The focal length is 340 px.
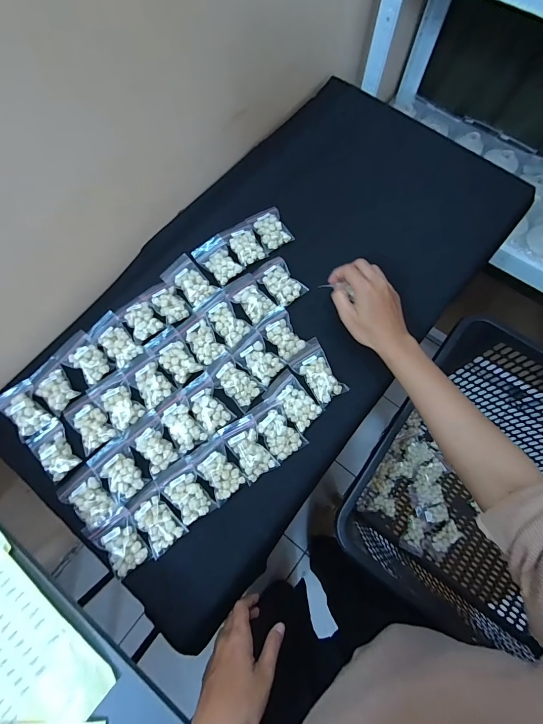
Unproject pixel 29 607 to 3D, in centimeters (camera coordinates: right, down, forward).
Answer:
(-22.3, 22.7, 30.9)

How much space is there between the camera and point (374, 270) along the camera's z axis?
412 mm

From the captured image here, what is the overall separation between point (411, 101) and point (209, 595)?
1.173 meters

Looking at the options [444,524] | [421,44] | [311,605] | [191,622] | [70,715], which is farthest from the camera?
[311,605]

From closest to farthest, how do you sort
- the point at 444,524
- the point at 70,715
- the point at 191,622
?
the point at 70,715 → the point at 191,622 → the point at 444,524

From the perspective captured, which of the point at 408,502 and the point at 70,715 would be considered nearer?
the point at 70,715

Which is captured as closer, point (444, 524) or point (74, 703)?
point (74, 703)

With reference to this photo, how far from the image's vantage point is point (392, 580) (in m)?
0.444

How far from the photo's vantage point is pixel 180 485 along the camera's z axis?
39.3 cm

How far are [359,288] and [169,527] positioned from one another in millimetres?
353

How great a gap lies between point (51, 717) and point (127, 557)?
127 mm

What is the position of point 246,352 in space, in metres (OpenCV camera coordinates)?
(-0.033, -0.012, 0.443)

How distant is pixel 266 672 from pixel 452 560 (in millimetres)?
566

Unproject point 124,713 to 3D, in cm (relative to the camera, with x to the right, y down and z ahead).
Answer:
(-12.8, 30.5, 29.1)

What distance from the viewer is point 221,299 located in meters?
0.467

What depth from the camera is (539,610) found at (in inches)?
10.06

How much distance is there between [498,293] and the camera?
126.1 centimetres

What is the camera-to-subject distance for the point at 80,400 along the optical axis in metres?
0.438

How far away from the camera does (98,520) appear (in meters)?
0.383

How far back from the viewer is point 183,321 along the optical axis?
0.465 meters

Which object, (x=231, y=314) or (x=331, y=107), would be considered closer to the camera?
(x=231, y=314)

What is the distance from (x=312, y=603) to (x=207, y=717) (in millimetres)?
870

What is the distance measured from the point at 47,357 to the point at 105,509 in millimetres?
221
